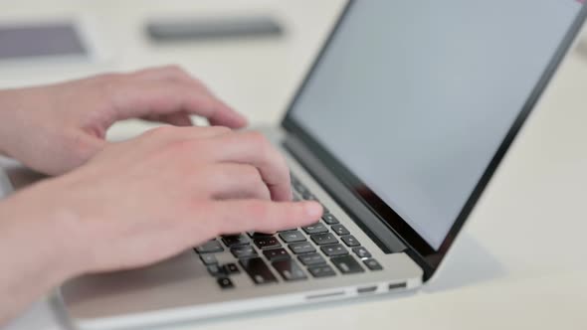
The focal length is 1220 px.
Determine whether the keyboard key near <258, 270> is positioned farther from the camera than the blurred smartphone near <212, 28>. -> no
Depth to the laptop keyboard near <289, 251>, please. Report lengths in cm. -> approximately 78.4 cm
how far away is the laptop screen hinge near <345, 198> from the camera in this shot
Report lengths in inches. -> approximately 34.4 in
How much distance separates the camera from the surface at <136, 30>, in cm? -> approximately 131.1 cm
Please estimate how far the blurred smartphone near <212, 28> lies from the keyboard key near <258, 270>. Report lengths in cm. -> approximately 61.7 cm
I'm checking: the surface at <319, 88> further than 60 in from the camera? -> no
